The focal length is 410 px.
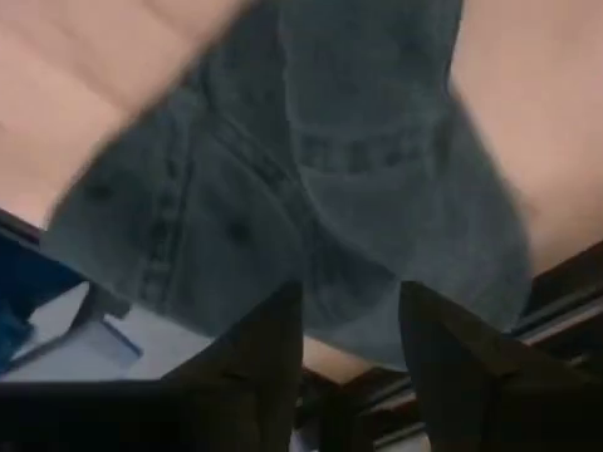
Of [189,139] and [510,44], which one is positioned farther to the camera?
[189,139]

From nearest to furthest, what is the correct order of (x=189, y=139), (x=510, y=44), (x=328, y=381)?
1. (x=510, y=44)
2. (x=189, y=139)
3. (x=328, y=381)

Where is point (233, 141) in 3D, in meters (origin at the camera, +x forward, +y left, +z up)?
(0.179, 0.030, 0.037)

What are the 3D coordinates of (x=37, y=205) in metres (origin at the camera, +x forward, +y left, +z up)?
(0.229, 0.145, 0.011)

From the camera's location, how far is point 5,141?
8.00 inches

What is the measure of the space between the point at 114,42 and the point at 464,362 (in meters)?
0.172

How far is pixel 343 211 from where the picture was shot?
6.29 inches

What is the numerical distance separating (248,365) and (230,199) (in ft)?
0.437

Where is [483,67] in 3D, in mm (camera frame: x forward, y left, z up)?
(158, -72, 63)

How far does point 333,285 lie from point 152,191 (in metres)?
0.093

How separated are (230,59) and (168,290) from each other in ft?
0.339

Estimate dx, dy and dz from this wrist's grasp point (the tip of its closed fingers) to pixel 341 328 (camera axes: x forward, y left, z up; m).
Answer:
(0.071, -0.003, -0.026)

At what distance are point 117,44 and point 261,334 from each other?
14.8 cm

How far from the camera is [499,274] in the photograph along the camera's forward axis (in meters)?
0.198

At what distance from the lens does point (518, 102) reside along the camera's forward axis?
0.544 ft

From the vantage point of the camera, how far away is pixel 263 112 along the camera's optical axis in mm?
169

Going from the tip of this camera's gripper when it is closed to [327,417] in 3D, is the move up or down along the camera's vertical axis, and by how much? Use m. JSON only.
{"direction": "down", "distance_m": 0.121}

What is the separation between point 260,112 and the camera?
16.9 cm

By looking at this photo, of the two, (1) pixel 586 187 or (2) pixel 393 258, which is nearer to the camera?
(2) pixel 393 258

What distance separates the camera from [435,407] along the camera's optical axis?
81 mm

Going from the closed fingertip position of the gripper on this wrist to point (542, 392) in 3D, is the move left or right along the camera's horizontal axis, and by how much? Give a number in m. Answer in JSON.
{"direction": "right", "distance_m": 0.017}

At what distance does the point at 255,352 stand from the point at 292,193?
12.1 cm

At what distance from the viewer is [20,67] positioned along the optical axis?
0.584 ft

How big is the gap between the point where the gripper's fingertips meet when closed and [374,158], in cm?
6.6

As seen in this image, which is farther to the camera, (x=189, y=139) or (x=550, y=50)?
(x=189, y=139)

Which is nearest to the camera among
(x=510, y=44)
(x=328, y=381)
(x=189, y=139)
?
(x=510, y=44)

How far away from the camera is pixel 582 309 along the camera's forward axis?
0.215 m
